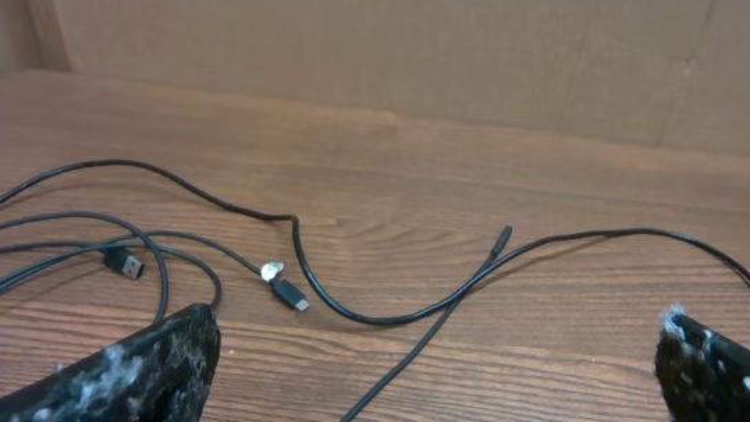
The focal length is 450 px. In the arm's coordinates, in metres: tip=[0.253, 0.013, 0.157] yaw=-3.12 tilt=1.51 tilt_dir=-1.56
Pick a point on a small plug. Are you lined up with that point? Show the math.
Small plug: at (118, 256)
Where the gripper would land if lowered vertically: below the image
Gap right in the image ≈ -0.209 m
Gap up in the image ≈ 0.178 m
Image right, in the arm's axes = (cos(yaw), sin(yaw)) = (cos(-3.12), sin(-3.12)) = (-1.000, -0.022)
Image up, in the arm's axes = (-sin(yaw), cos(yaw)) = (0.022, -1.000)
Move = gap right × image right + gap up × image up = -0.209 × (-1.000, -0.022) + 0.178 × (0.022, -1.000) = (0.213, -0.173) m
New position = tip + move = (0.253, 0.013) + (0.213, -0.173) = (0.466, -0.160) m
Length of the move = √(0.213² + (-0.173)²) = 0.274 m
Lined up (within 0.02 m)? 0.274 ≥ 0.02, so no
